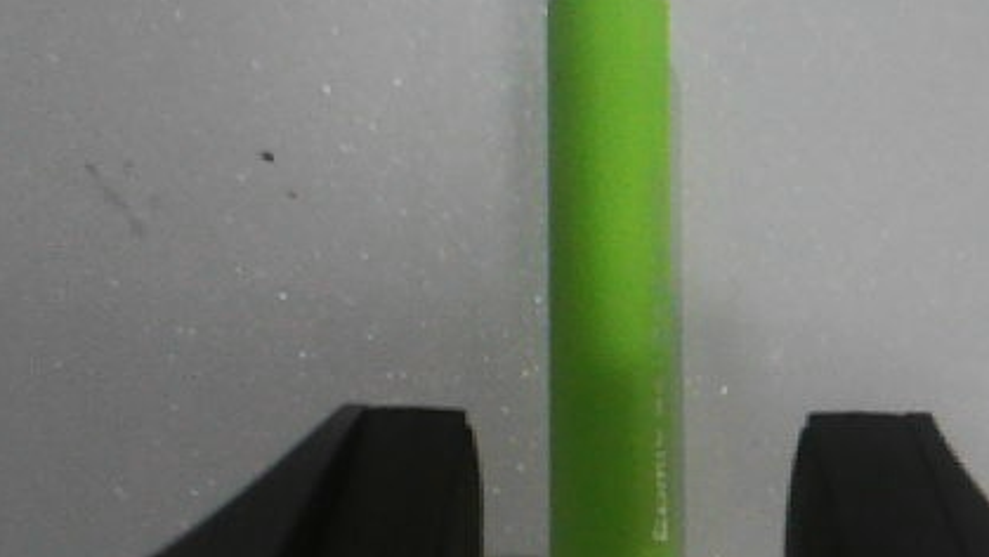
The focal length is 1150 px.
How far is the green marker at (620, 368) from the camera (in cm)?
13.6
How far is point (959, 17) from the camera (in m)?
0.15
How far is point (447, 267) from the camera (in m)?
0.15
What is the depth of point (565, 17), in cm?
14.1
